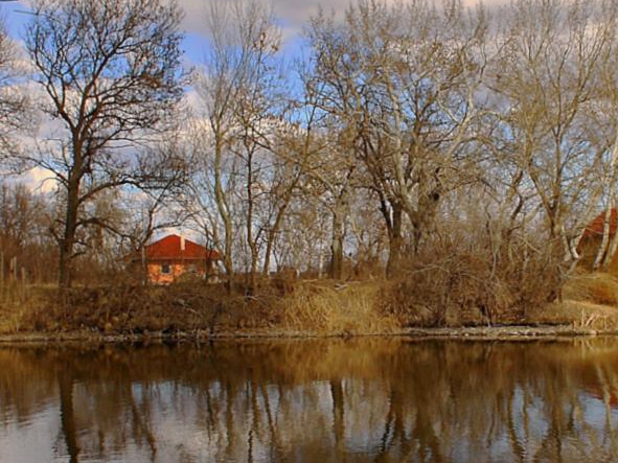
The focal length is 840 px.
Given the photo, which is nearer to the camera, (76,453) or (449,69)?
(76,453)

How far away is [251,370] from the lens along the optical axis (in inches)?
780

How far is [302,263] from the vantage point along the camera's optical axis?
1570 inches

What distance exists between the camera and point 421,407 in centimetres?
1385

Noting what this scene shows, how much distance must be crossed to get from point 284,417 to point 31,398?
5602 mm

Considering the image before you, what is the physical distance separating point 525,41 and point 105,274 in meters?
17.5

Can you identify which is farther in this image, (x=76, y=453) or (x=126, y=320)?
(x=126, y=320)

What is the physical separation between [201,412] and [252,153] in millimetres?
16341

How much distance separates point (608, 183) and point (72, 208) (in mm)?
18872

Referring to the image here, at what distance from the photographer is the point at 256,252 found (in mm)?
29893

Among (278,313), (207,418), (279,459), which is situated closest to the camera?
(279,459)

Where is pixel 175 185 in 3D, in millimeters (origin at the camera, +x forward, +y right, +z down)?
(28317, -4358, -1510)

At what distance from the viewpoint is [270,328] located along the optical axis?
28.2 metres

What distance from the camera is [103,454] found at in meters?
11.3

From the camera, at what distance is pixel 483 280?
2702 cm

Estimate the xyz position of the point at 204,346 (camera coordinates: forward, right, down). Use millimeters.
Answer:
(26315, -3182, 3549)

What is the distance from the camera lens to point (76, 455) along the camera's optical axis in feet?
37.1

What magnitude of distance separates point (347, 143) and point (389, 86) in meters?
2.68

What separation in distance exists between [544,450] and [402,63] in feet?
74.1

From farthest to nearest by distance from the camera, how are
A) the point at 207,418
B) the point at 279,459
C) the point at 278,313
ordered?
the point at 278,313 > the point at 207,418 > the point at 279,459

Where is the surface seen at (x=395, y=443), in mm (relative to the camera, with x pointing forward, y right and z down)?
(11088, 1159, 2819)

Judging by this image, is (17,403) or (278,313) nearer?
(17,403)

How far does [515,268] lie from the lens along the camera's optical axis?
1082 inches
